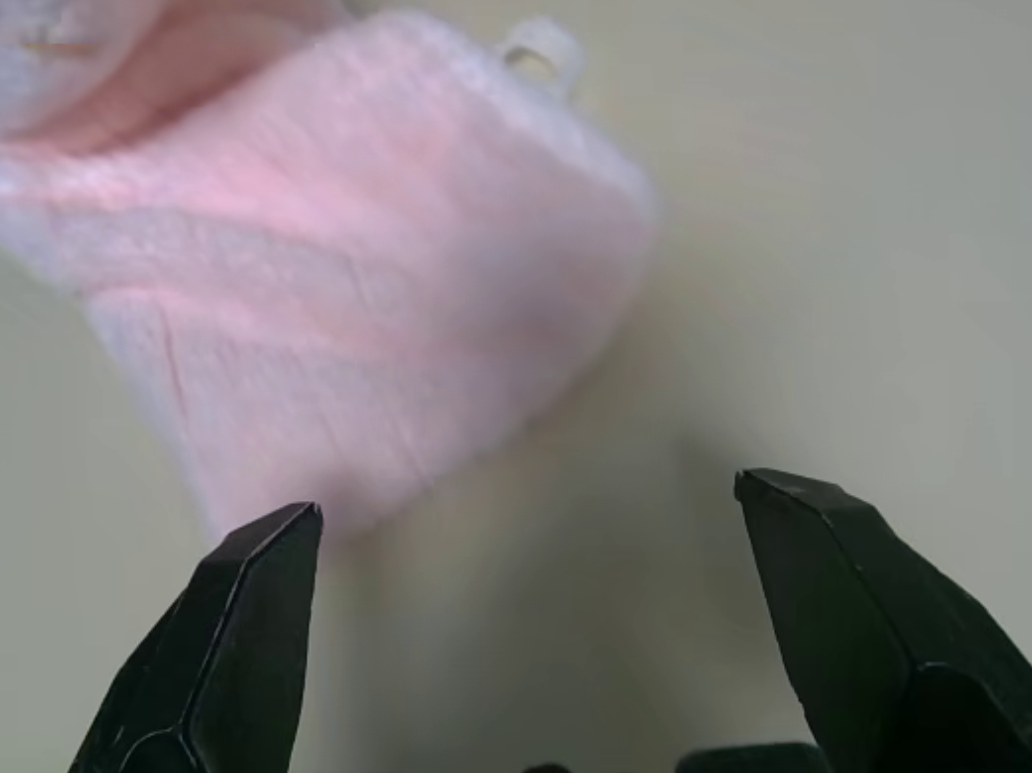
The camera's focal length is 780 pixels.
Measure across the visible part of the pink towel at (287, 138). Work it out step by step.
True size ≈ 12.0 cm
Edges: (78, 294), (441, 24)
Size in pixels = √((441 - 78)² + (294 - 24)²) = 452 px
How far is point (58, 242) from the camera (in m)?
0.214
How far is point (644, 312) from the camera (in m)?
0.179
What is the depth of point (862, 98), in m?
0.190
